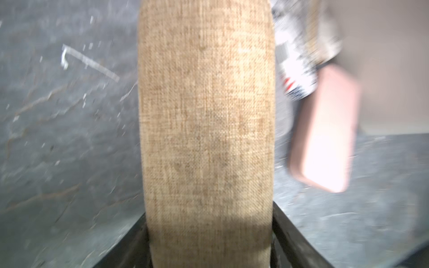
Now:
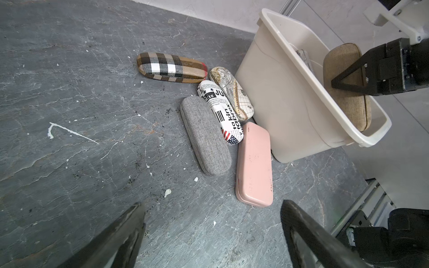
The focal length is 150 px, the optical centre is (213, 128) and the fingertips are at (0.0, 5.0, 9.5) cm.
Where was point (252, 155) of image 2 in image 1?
[326, 118]
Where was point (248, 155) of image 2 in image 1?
[318, 117]
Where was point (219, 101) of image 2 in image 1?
[286, 26]
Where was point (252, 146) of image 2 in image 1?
[327, 103]
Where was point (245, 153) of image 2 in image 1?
[314, 112]
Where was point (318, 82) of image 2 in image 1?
out of view
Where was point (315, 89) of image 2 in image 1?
out of view
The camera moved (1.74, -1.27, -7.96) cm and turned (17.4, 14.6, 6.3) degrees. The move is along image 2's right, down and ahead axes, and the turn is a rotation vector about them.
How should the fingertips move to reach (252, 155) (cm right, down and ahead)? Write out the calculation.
Same point in image 1: (326, 118)
Lens distortion: small
Without the rotation = (326, 118) rotated by (-17.4, -14.6, -6.3) degrees = (277, 154)
Parallax in x = 277 − 252 = 25 px
Pixels from centre = 277 − 213 = 64 px
Depth = (focal length × move right − pixels from centre × move ahead) ÷ parallax = (150 × 1.74 − 64 × (-7.96)) ÷ 25 = (261 − (-509.44)) ÷ 25 = 770.44 ÷ 25 = 30.8 cm
Right of the camera ≈ 8.0 cm
Down from the camera ≈ 5.3 cm
From the fingertips = (right, down, depth) − fingertips = (8.0, 5.3, 30.8) − (0.0, 5.0, 9.5) = (8.0, 0.3, 21.3) cm
If I closed now, would that point be between the fingertips? no
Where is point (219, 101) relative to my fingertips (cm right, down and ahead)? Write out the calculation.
Same point in image 1: (286, 26)
Lens distortion: small, but non-square pixels can throw off triangulation
Depth ≈ 33.2 cm
Right of the camera ≈ 1.2 cm
Down from the camera ≈ -5.5 cm
From the fingertips = (right, down, depth) − fingertips = (1.2, -5.5, 33.2) − (0.0, 5.0, 9.5) = (1.2, -10.5, 23.7) cm
If I closed now, would that point be between the fingertips? no
